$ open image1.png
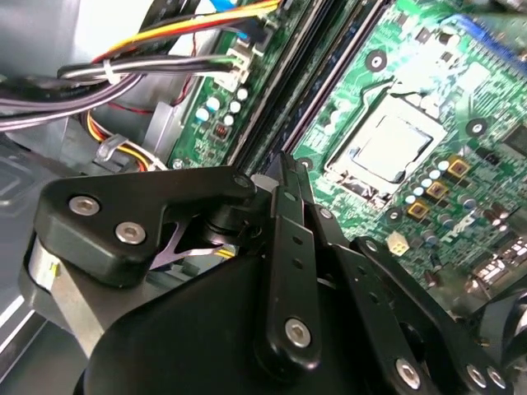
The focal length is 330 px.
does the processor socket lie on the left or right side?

right

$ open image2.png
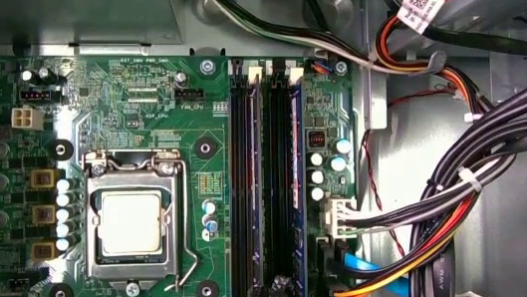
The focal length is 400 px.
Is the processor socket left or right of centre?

left

